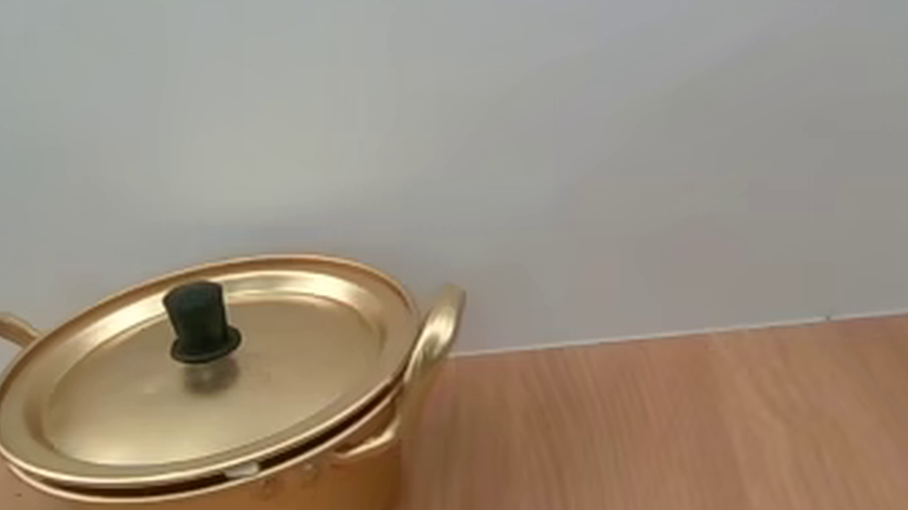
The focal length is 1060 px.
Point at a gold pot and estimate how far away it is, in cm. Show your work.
Position in the image: (220, 416)
Opposite edges: (22, 477), (429, 385)
Apparent span = sqrt((429 - 22)^2 + (477 - 385)^2) = 417 px
Physical span ≈ 14.4 cm
Distance from the camera = focal length * physical span / apparent span = 1060 * 14.4 / 417 = 36.6 cm
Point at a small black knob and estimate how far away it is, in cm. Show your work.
Position in the image: (207, 335)
Opposite edges: (186, 286), (210, 358)
Apparent span = sqrt((210 - 186)^2 + (358 - 286)^2) = 76 px
Physical span ≈ 2.9 cm
Distance from the camera = focal length * physical span / apparent span = 1060 * 2.9 / 76 = 40.4 cm
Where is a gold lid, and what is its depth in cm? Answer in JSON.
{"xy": [147, 389], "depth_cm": 39.9}
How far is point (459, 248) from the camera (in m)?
0.512
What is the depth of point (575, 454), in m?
0.454
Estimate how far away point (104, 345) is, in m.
0.440
